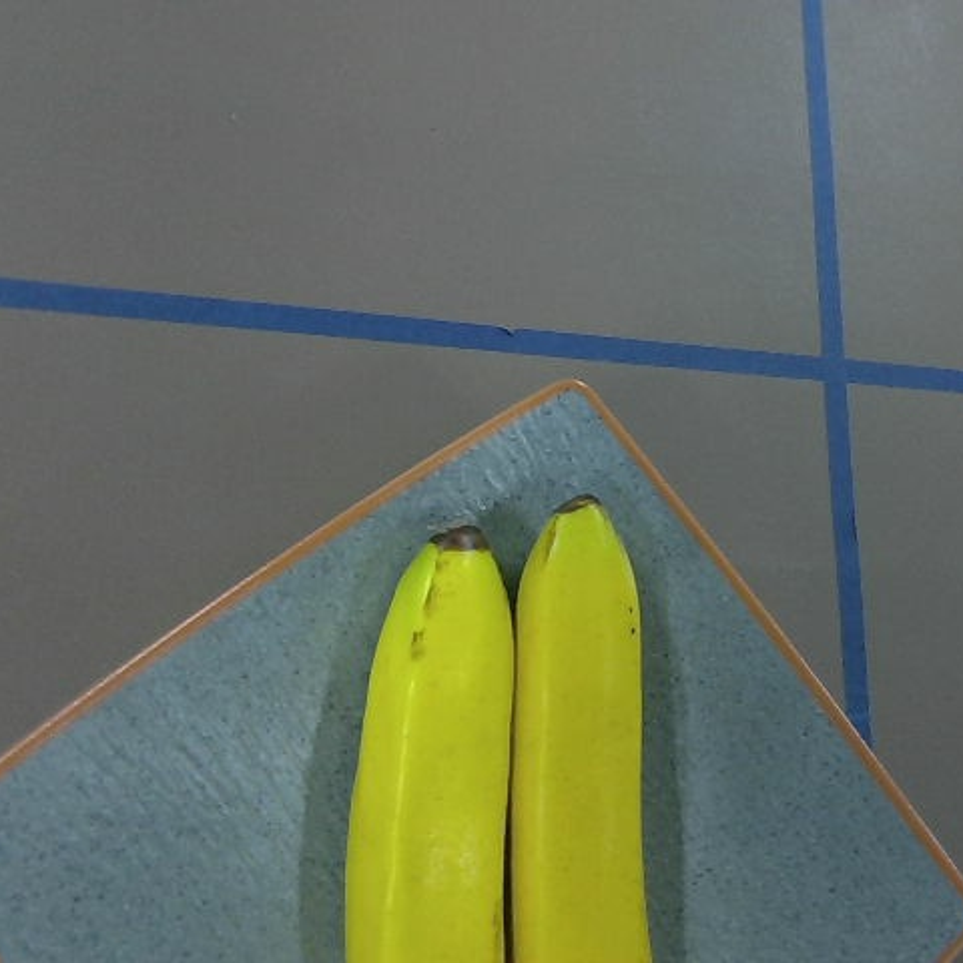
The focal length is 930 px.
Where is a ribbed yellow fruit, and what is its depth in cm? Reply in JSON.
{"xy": [432, 783], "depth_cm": 23.2}
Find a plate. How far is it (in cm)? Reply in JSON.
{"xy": [165, 823], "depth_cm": 24.1}
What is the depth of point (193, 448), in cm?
31.3
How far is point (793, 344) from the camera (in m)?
0.38
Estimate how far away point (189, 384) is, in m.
0.32
